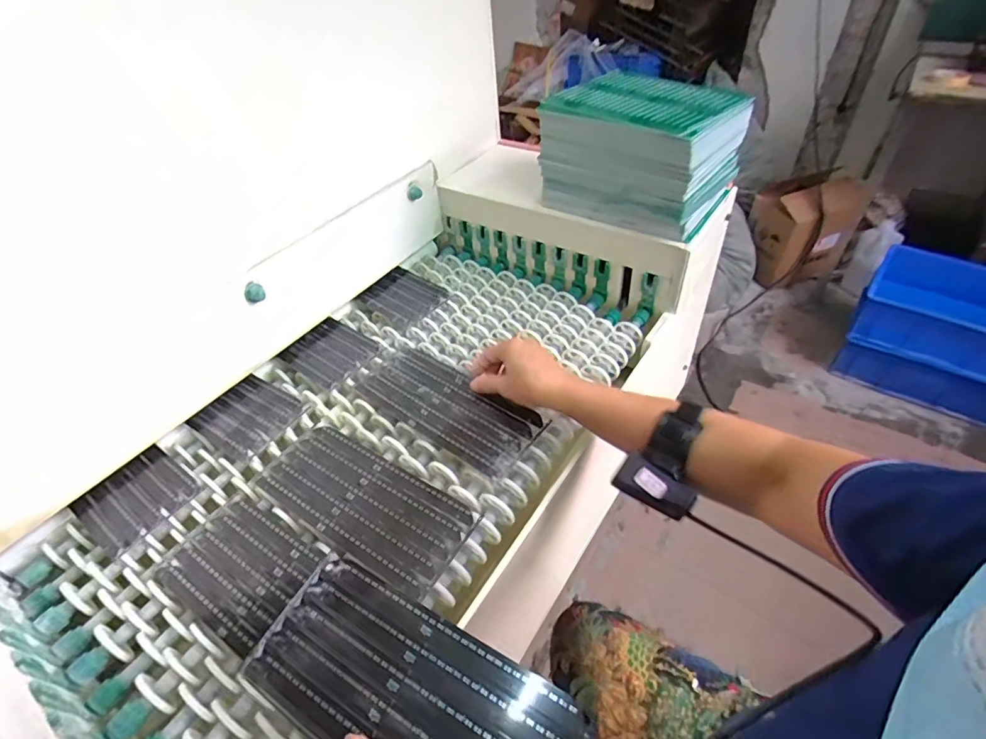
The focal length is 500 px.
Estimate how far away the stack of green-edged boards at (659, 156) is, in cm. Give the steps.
Opposite edges: (539, 156), (738, 156)
Real size ~ 26.3 cm
Size in pixels = 738 - 539 = 199 px
Distance = focal length * real size / size in pixels = 500 * 26.3 / 199 = 66.1 cm
